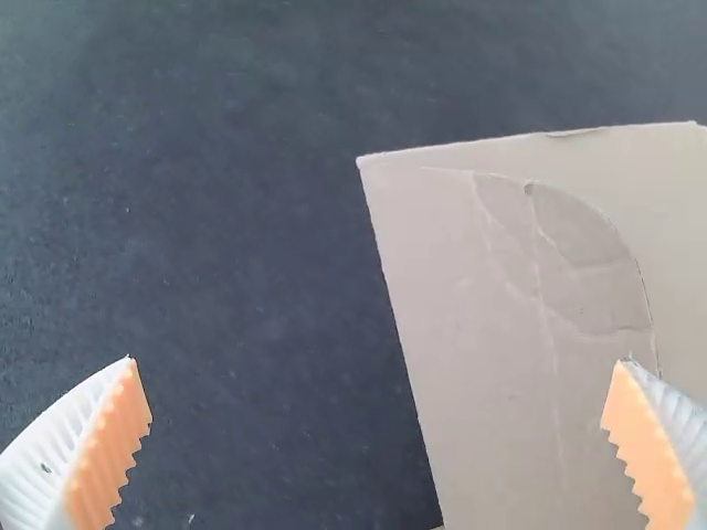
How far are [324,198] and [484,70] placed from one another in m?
0.16

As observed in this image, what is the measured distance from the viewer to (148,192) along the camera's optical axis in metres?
0.31

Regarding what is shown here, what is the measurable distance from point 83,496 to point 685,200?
0.765 feet

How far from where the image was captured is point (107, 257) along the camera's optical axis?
0.937 ft

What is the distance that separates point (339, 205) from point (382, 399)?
0.11 metres

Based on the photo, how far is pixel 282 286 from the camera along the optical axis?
30.0 cm

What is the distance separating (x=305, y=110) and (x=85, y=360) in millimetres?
193

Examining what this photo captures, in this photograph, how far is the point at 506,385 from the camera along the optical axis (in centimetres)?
18.5

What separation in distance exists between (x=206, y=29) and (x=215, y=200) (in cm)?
14.3

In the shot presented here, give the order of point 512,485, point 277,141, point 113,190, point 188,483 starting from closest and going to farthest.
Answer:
1. point 512,485
2. point 188,483
3. point 113,190
4. point 277,141

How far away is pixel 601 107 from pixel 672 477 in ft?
1.24

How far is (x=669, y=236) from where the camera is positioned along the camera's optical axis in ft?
0.70

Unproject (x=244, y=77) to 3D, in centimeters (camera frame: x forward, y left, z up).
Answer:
(35.5, 8.5, 12.4)

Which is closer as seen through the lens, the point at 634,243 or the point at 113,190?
the point at 634,243

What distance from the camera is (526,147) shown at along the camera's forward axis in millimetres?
210

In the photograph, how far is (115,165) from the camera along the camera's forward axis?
309 millimetres

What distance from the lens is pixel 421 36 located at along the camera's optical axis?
0.40m

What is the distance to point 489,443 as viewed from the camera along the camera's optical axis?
0.592 feet

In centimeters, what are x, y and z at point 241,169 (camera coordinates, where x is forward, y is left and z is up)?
(32.5, 7.7, 5.9)

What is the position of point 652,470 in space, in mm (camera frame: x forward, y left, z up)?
(100, -52, -37)

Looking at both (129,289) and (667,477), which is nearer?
(667,477)

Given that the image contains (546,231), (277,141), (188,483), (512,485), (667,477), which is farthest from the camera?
(277,141)

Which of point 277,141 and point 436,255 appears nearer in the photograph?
point 436,255
